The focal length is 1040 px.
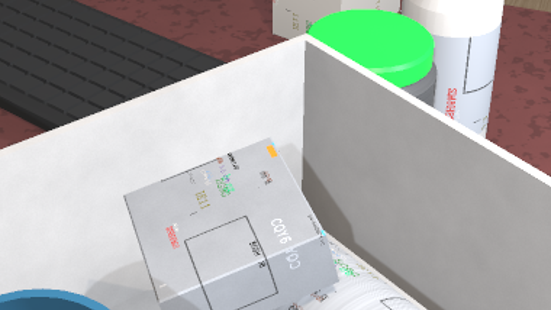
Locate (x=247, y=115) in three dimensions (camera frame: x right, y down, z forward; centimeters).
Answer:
(-1.5, -2.1, 55.2)

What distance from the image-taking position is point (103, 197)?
20.25 inches

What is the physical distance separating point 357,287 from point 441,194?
3.06 inches

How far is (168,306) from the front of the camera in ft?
1.410

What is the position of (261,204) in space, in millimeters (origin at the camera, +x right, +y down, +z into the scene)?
(-6, 22, 458)

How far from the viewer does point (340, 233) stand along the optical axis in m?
0.595

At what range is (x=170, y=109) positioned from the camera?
515mm

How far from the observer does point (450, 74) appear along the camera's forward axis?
632 mm

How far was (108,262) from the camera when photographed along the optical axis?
53.7 centimetres

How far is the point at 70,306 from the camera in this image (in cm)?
34.6

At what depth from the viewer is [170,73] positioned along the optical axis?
0.730 metres

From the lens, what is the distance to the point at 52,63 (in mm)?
737

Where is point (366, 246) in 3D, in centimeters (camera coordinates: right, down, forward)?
(5.0, 5.1, 57.8)
